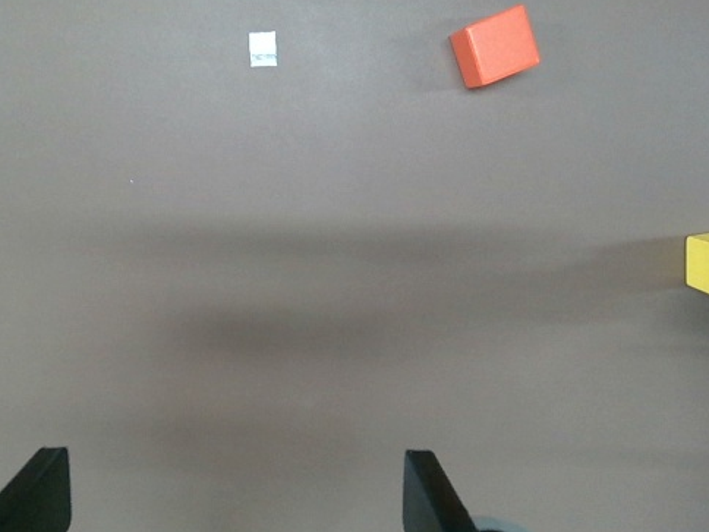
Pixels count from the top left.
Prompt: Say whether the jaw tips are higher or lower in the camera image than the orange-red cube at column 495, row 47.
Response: lower

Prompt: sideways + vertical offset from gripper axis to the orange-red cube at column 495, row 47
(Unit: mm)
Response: 191 right, 199 up

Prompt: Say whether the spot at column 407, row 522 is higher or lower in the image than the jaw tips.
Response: lower

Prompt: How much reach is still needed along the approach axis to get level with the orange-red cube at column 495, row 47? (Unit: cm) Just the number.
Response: 32

